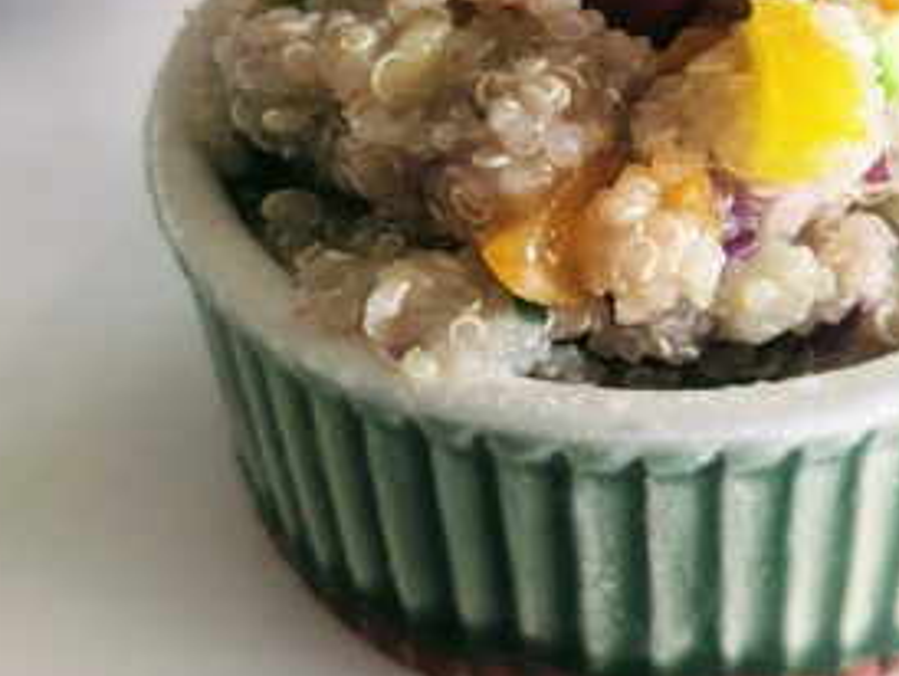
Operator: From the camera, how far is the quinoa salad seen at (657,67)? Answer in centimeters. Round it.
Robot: 31 cm.
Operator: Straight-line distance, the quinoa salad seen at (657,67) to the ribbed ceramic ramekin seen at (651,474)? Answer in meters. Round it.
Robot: 0.04 m.
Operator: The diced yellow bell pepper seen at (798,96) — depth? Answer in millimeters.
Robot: 298 mm.
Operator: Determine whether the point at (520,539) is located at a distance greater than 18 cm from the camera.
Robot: Yes.
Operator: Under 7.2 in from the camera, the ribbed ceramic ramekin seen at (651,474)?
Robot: No.
